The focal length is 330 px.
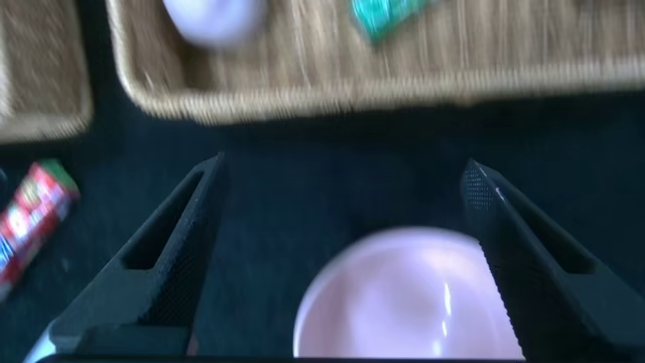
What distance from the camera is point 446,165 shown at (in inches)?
9.73

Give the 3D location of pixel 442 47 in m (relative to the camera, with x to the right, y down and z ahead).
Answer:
(0.088, -0.098, 0.232)

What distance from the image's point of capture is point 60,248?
278 millimetres

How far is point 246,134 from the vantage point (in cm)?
25.5

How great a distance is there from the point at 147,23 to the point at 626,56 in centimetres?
31.7

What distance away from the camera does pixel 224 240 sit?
268 millimetres

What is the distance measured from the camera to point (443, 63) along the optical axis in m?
0.234

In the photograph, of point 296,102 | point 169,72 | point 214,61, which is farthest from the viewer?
point 214,61

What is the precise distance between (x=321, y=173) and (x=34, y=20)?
0.702 feet

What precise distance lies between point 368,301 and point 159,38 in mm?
238

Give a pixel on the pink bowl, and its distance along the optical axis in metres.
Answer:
(404,301), 0.255 metres

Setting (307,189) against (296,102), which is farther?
(307,189)

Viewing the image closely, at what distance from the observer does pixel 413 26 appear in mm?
232

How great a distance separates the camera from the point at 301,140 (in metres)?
0.253

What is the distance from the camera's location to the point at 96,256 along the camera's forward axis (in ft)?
0.909

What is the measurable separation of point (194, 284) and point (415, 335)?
213 mm

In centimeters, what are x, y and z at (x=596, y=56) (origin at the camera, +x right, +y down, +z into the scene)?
(19.1, -8.9, 22.5)

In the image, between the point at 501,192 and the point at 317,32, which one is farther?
the point at 317,32
